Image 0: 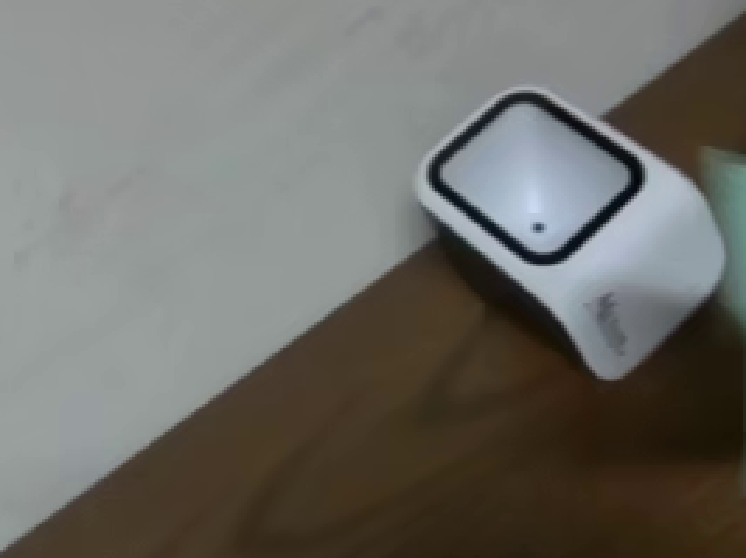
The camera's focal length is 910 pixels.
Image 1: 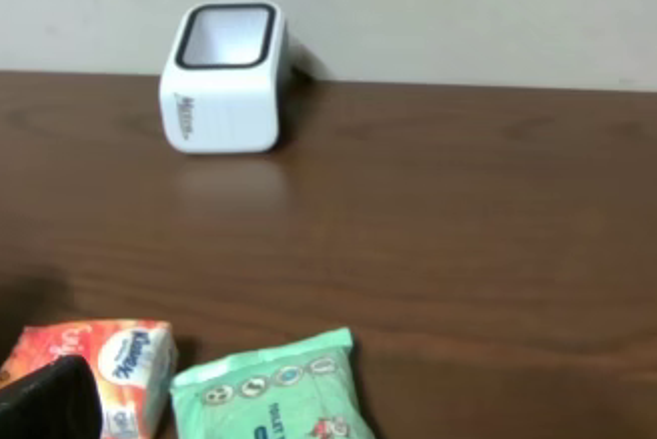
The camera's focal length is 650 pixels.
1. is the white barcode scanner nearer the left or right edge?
Left
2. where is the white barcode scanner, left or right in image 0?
Right
